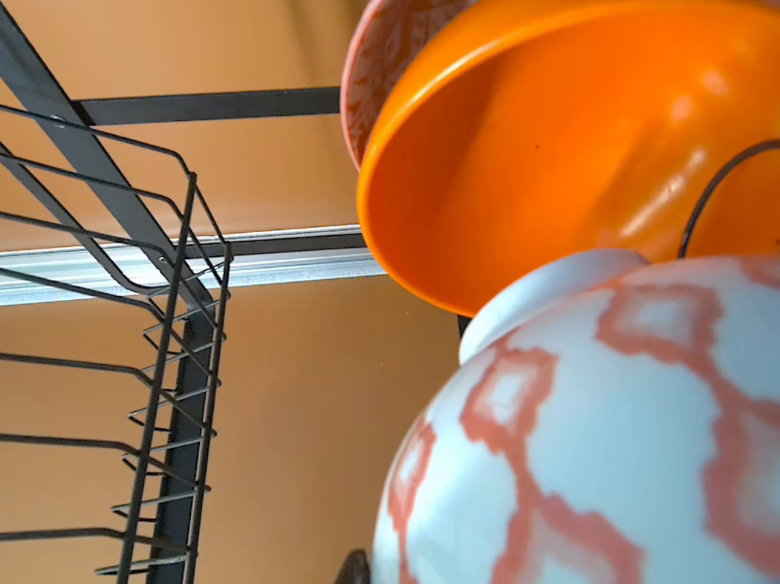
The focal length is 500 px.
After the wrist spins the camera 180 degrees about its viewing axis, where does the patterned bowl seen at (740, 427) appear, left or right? left
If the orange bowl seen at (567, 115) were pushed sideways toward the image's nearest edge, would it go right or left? right
